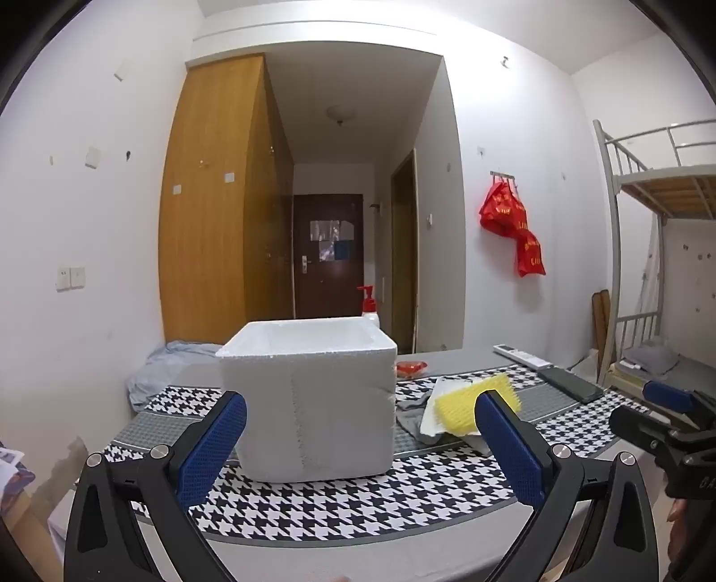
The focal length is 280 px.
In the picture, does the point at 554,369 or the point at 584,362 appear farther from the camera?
the point at 584,362

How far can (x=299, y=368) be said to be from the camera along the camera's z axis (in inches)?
9.89

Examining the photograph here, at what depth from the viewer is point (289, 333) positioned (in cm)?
40.5

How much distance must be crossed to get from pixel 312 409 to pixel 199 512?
0.182 m

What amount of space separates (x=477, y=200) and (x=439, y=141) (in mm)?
599

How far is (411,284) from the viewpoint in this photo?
3006mm

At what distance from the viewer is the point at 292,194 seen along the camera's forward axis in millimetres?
3772

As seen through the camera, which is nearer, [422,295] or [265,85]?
[265,85]

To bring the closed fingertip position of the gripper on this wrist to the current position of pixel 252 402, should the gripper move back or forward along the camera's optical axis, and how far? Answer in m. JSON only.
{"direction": "forward", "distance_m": 0.118}

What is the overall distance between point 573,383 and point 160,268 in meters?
1.956

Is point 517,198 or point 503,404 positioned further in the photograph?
point 517,198

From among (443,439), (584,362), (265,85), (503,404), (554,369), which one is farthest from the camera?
(584,362)

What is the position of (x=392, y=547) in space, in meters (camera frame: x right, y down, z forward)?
(0.030, 0.214, 0.181)

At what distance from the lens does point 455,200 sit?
5.134 ft

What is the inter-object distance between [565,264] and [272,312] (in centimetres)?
242.4

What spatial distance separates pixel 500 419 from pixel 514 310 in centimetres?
177.9

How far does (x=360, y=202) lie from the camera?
392.0cm

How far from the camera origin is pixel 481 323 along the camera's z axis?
5.152 ft

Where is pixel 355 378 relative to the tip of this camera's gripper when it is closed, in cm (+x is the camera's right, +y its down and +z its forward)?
(-0.4, 3.1, 13.3)

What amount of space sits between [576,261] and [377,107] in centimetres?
224.5

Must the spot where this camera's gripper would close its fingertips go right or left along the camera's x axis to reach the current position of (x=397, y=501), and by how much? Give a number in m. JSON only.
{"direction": "right", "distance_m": 0.040}

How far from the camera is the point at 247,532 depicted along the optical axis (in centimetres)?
18.6

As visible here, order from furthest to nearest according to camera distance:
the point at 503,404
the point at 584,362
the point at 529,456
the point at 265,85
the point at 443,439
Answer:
the point at 584,362
the point at 265,85
the point at 443,439
the point at 503,404
the point at 529,456

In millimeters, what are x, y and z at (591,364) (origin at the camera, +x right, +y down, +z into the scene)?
(1855, 421, 1597)

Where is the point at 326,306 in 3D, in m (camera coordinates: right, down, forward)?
(-0.502, -0.070, 4.096)

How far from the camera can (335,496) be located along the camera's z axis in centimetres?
25.3

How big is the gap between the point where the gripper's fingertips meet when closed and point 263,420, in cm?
17.5
